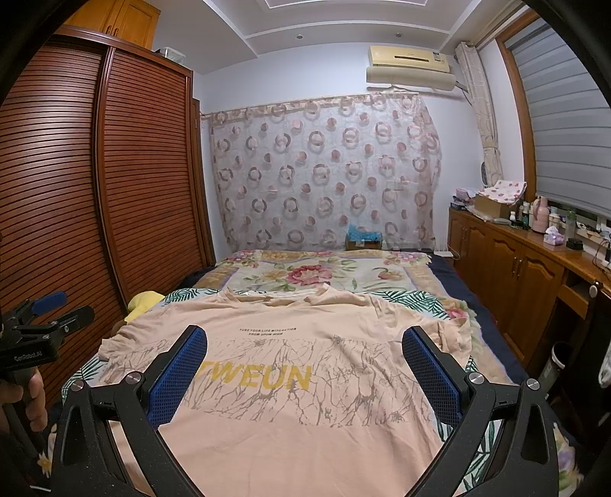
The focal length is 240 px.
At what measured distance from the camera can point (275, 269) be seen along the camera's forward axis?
1.442 metres

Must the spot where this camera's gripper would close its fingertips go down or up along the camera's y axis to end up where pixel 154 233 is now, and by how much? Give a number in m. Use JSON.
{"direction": "up", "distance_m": 0.182}

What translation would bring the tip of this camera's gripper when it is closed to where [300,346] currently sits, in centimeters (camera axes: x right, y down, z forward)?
(-1.0, 10.1, 24.7)

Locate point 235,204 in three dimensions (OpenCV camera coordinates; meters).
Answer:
(-0.702, -0.578, 2.281)

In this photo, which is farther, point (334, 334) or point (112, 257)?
point (112, 257)

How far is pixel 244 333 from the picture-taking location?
1.380ft

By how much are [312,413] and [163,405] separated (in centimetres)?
23.4

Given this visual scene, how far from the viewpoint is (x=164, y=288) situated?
108.1cm

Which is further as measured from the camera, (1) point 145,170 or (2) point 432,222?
(2) point 432,222

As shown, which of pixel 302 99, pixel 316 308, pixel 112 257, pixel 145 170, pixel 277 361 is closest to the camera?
pixel 277 361

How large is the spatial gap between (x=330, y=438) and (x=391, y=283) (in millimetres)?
1014

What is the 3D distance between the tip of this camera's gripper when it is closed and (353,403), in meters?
0.198

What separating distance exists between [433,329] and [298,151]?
202.0 cm

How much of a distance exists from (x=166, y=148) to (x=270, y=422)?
133.8cm

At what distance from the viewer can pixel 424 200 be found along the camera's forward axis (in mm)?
1953

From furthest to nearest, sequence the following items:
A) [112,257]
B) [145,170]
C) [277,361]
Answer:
[145,170]
[112,257]
[277,361]

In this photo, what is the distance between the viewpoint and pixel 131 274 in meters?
0.860

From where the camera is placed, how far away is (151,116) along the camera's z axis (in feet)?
2.808

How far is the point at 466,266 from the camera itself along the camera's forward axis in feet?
5.534

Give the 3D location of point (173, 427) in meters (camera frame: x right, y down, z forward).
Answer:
(-0.168, 0.210, 0.215)

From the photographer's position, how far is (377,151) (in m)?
1.911

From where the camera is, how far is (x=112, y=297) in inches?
29.30

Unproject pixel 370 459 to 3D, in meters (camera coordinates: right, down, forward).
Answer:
(0.067, 0.204, 0.179)

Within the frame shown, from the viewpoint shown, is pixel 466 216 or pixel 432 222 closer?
pixel 466 216

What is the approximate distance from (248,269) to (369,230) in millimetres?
1258

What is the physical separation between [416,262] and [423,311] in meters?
1.043

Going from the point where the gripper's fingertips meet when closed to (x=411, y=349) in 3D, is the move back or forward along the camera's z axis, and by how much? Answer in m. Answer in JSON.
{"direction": "back", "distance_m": 0.024}
